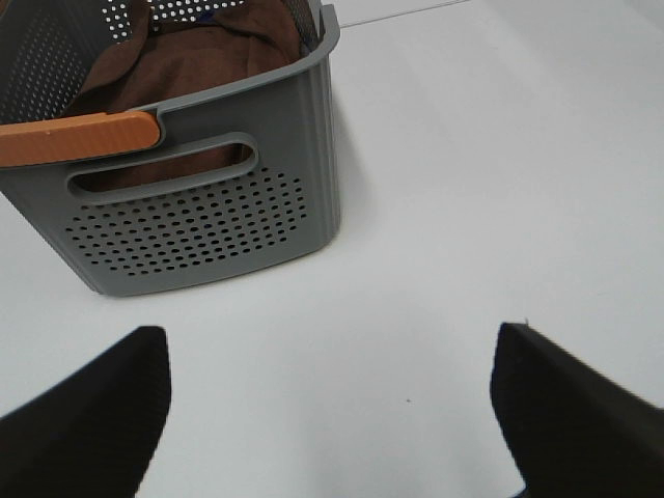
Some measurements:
distance from camera to the spot at [635, 21] = 25.4 inches
the orange handle near [79, 136] distance from lens = 11.2 inches
line length the dark brown towel near [197, 57] to the orange handle near [79, 136] = 7.7 inches
camera-nearest of the dark brown towel near [197, 57] and the spot at [114, 167] = the spot at [114, 167]
the grey perforated basket near [197, 223] depth value = 14.7 inches
distance between the grey perforated basket near [197, 223] and the spot at [389, 294] = 6.4 inches
the spot at [389, 294] or the spot at [559, 44] in front = the spot at [389, 294]
